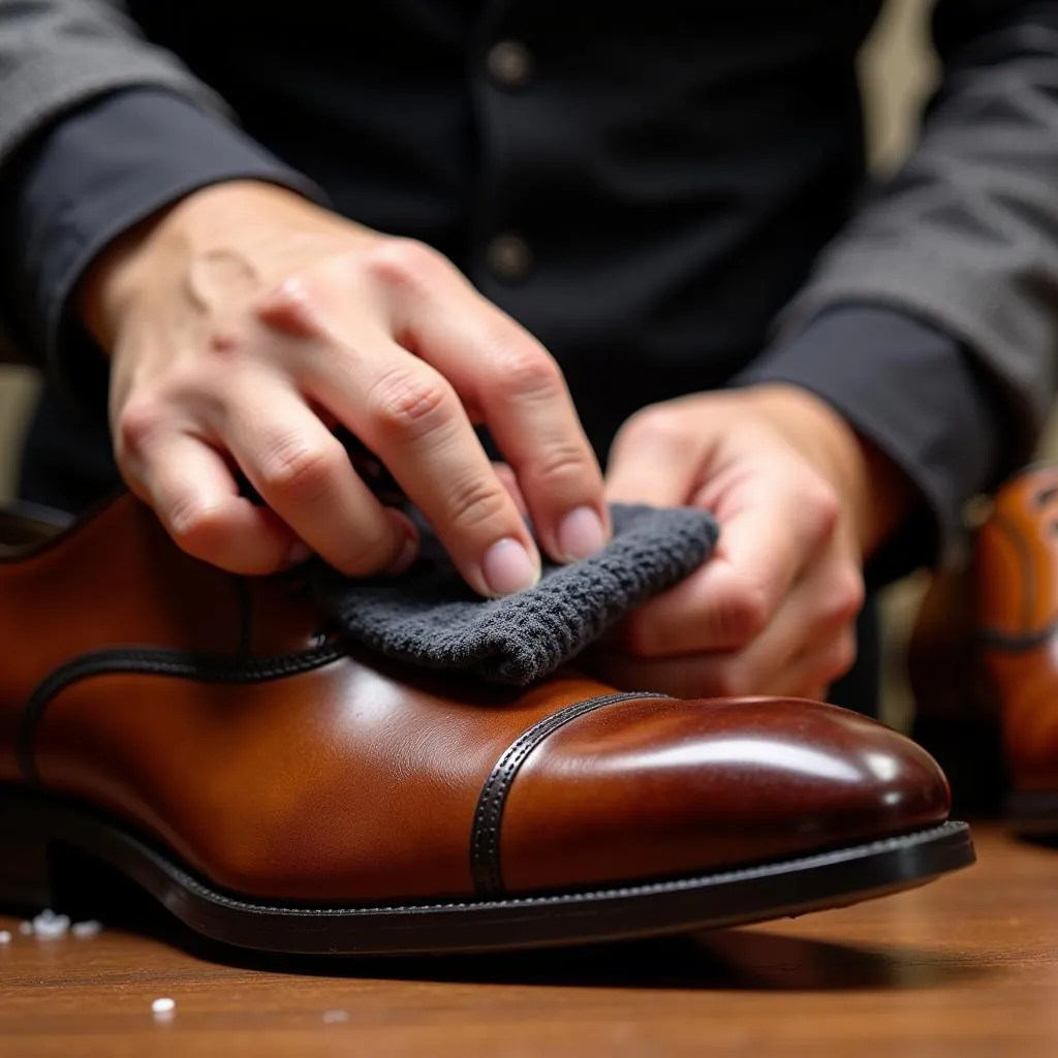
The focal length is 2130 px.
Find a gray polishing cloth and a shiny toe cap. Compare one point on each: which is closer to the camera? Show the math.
Gray polishing cloth: at (527, 616), depth ≈ 49.7 cm
Shiny toe cap: at (708, 790), depth ≈ 45.1 cm
Compare the depths: 45.1 < 49.7
Closer to the camera: shiny toe cap
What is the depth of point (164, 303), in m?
0.567
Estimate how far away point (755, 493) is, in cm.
59.0
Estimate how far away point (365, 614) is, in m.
0.517
